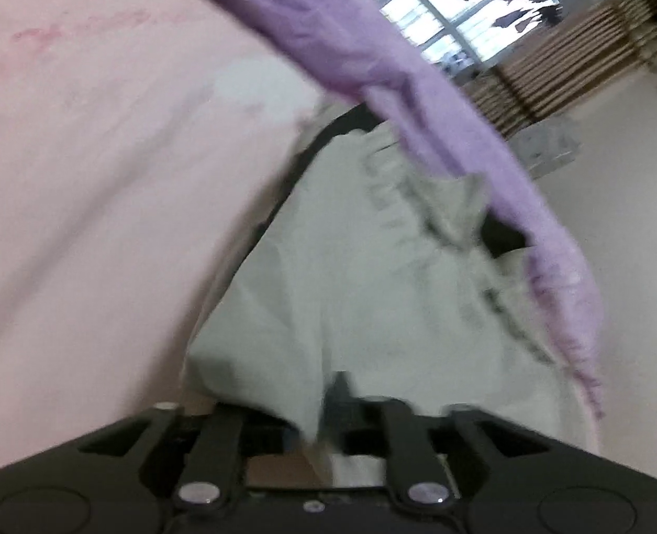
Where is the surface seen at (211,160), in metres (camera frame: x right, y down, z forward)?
(-0.073, -0.067, 0.230)

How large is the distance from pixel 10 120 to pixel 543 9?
3531mm

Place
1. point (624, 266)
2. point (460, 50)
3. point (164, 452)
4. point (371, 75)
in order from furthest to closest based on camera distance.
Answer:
point (460, 50)
point (624, 266)
point (371, 75)
point (164, 452)

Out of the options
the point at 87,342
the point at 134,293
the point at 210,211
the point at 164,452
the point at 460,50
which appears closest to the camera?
the point at 164,452

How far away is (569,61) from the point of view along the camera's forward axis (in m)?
1.96

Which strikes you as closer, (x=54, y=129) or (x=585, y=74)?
(x=54, y=129)

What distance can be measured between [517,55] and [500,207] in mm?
2241

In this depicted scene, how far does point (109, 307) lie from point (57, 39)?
0.19 m

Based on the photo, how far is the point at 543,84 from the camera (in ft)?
6.92

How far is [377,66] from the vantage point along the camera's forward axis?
1.459 feet

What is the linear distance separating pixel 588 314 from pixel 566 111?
2.06 meters

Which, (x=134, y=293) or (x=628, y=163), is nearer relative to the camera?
(x=134, y=293)

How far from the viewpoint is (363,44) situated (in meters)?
0.45

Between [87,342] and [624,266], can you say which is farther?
[624,266]

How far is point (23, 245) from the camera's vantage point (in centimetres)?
12.0

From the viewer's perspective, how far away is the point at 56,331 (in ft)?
0.39

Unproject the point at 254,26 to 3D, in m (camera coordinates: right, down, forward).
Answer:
(-0.077, -0.261, 0.360)

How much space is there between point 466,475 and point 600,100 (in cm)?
309.4

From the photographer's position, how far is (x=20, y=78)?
143 mm

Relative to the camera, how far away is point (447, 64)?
293.8cm

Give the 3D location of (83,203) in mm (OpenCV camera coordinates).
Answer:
(-110, -30, 150)

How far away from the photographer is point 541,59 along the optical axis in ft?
6.59

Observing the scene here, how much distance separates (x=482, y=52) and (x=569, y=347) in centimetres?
346.9
